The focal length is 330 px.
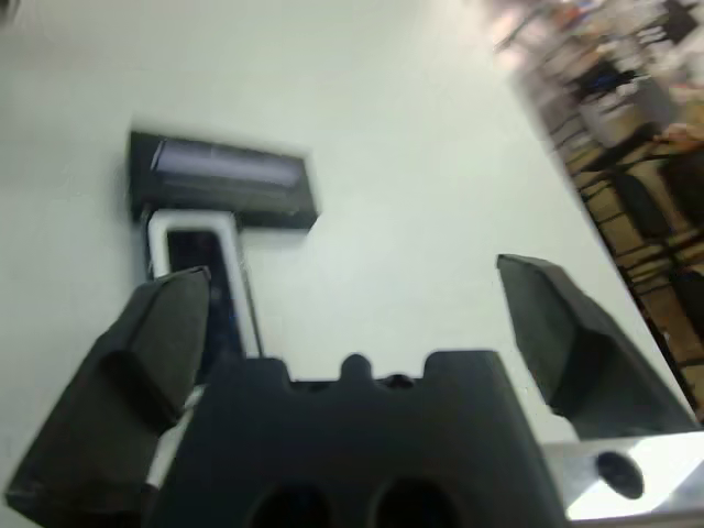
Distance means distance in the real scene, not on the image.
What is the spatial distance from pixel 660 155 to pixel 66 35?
3470mm

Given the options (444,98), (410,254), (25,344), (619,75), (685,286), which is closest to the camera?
(25,344)

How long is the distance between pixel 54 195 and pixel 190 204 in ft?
0.242

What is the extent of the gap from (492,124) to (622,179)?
2.460 m

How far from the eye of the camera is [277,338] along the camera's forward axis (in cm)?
21.4

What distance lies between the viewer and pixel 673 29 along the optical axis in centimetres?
298.2

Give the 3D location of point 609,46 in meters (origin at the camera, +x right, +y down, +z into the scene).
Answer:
(2.580, -2.466, 3.321)

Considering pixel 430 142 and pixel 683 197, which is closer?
pixel 430 142

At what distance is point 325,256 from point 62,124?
0.187m

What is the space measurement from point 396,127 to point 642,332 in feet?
1.496

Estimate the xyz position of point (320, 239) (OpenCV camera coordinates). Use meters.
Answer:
(-0.035, -0.035, 0.263)

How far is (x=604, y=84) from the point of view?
10.718 ft

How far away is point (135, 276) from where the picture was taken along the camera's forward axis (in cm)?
18.8

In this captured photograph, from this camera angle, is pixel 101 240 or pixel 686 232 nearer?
pixel 101 240

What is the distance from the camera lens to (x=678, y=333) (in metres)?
2.342

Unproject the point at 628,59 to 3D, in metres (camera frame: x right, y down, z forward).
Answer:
(2.709, -2.271, 3.234)

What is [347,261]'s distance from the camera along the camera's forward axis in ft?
0.875

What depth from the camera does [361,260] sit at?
275 mm

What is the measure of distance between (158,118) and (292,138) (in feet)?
0.335

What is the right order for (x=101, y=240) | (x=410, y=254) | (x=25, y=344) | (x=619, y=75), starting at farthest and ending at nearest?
(x=619, y=75)
(x=410, y=254)
(x=101, y=240)
(x=25, y=344)

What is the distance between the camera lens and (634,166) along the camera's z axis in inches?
99.34

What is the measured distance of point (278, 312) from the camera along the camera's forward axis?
221mm

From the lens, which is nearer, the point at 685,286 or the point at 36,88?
the point at 36,88
